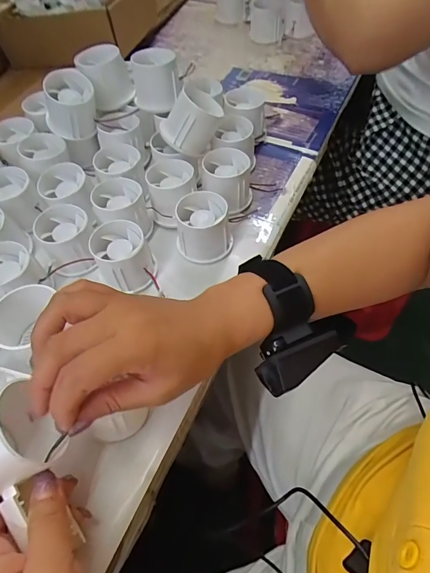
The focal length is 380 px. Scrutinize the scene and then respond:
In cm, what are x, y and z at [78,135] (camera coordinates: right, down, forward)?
(-15.6, -17.4, 43.1)

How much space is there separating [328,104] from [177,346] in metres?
0.455

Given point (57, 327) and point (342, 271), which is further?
point (342, 271)

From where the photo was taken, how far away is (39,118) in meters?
0.457

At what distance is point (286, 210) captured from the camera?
0.424 meters

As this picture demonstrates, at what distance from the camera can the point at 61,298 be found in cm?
22.9

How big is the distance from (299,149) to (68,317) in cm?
37.3

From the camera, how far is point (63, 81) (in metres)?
0.415

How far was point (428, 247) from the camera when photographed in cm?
29.8

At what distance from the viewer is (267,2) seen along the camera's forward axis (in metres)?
0.662

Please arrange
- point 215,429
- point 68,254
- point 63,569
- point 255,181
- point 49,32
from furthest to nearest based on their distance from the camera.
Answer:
point 215,429 → point 49,32 → point 255,181 → point 68,254 → point 63,569

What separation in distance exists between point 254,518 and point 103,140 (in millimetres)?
855

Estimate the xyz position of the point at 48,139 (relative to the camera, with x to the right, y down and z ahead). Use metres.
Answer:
(-0.190, -0.168, 0.429)

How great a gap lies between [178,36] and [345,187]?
411 millimetres

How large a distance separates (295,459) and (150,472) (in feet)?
0.818

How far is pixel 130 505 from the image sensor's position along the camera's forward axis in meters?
0.271

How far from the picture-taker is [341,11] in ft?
1.372

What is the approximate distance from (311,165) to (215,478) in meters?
0.732

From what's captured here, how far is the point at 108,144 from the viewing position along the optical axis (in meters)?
0.431

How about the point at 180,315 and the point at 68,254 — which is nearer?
the point at 180,315

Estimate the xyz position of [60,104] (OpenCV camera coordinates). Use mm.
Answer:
(-163, -192, 396)

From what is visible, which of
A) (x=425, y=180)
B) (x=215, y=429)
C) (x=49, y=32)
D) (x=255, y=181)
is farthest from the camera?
(x=215, y=429)

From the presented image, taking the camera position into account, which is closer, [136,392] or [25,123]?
[136,392]
